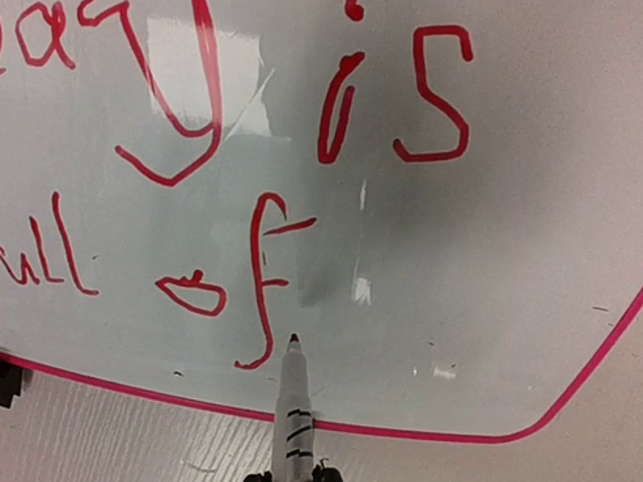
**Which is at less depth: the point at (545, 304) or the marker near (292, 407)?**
The marker near (292, 407).

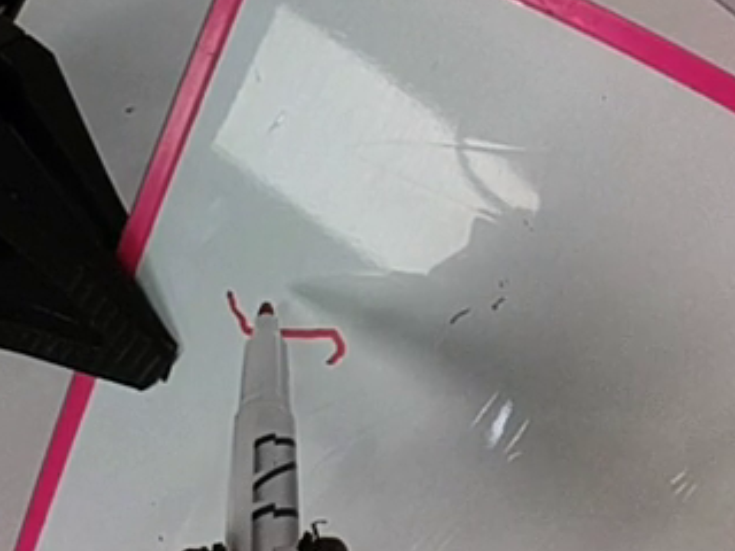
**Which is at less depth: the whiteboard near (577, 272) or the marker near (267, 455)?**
The marker.

